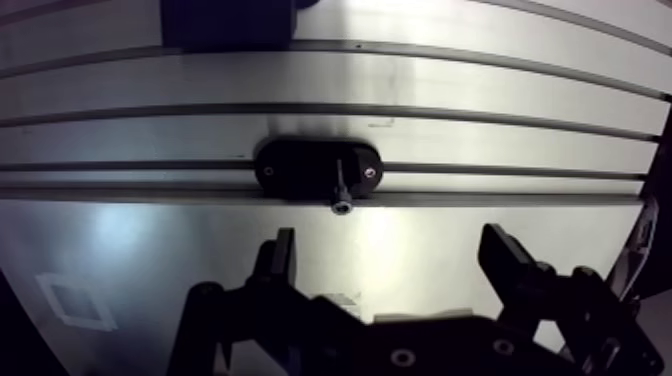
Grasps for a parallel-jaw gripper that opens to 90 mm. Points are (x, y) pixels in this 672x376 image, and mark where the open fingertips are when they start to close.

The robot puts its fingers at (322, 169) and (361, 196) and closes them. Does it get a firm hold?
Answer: Yes

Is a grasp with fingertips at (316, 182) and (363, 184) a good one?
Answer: Yes

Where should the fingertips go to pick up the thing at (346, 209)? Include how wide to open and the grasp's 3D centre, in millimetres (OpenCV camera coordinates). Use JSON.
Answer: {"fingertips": [[317, 188], [362, 181]], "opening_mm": 36, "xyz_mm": [14, -6, 300]}

